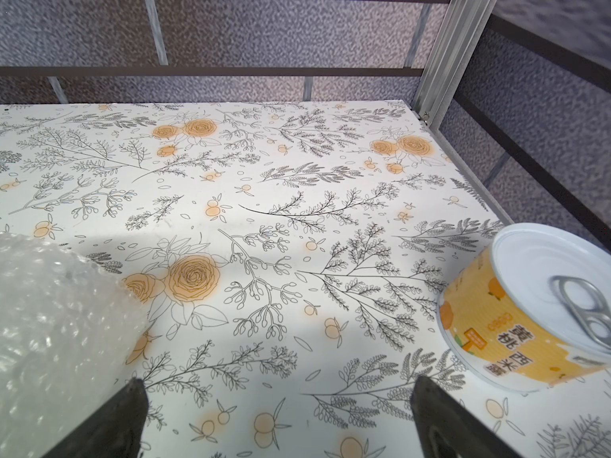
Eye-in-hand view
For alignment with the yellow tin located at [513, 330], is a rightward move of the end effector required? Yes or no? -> yes
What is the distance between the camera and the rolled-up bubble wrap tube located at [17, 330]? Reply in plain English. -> 10.8cm or so.
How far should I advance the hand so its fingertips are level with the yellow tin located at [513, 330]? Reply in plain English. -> Estimated 4.3cm.
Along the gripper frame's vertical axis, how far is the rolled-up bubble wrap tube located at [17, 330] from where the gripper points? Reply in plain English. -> Moving 0.9cm up aligns it.
